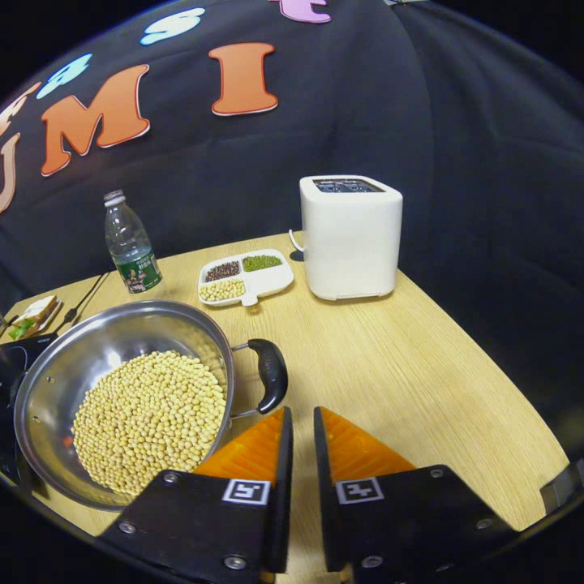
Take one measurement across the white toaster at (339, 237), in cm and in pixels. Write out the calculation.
Real span ≈ 12.1 cm
Opposite edges: (303, 239), (399, 234)
Span in pixels = √((399 - 303)² + (239 - 234)²) = 96 px
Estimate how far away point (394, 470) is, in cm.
7.4
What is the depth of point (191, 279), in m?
0.45
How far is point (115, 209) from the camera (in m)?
0.26
